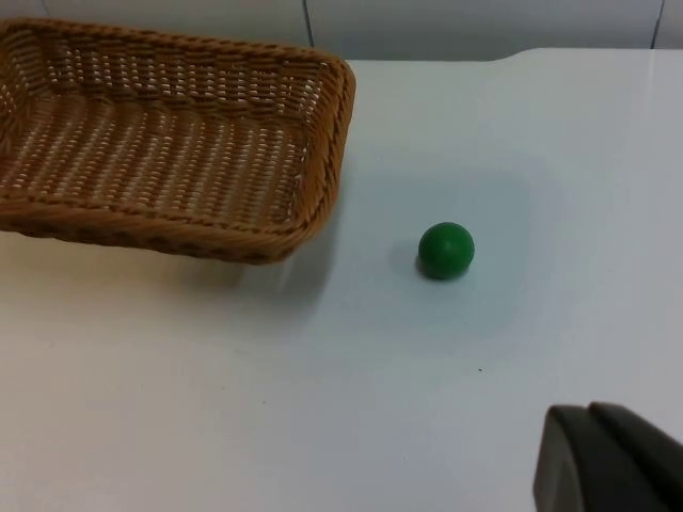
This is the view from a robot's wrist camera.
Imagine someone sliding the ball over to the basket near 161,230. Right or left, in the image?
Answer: Left.
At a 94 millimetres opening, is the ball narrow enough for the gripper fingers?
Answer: Yes.
